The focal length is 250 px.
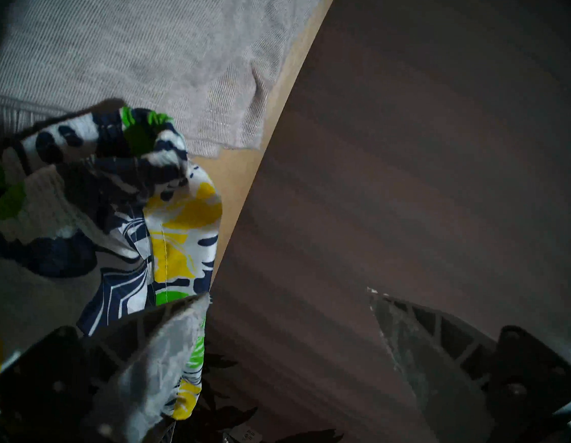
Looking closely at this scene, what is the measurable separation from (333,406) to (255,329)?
501 millimetres

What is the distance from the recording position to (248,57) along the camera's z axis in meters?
0.150

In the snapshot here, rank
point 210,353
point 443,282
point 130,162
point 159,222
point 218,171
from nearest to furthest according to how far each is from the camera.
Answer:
point 130,162, point 159,222, point 218,171, point 443,282, point 210,353

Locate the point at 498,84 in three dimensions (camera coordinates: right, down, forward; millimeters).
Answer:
(561, -367, 533)

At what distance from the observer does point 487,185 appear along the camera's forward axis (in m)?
0.604

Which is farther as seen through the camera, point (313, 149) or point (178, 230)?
point (313, 149)

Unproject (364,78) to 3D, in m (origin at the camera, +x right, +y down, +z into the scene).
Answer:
(0.217, -0.400, 0.656)

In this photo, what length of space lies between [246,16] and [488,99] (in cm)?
73.2

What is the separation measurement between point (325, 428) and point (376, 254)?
95.4 centimetres

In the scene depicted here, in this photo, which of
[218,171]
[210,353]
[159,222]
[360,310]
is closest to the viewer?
[159,222]

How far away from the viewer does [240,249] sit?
95.2cm

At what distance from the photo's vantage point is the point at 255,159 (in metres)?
0.283

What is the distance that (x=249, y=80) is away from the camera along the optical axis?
0.538 feet

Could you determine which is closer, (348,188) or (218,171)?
(218,171)

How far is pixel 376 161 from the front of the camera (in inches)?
27.52

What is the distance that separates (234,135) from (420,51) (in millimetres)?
697

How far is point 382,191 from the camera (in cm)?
71.1

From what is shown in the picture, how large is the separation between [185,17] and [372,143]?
675 millimetres

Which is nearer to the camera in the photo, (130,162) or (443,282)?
(130,162)

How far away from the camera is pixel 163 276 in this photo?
0.167 metres

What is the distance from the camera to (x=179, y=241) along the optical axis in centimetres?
14.9

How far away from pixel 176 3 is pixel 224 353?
1323 mm

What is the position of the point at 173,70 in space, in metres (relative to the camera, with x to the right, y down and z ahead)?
(-0.053, -0.071, 0.109)
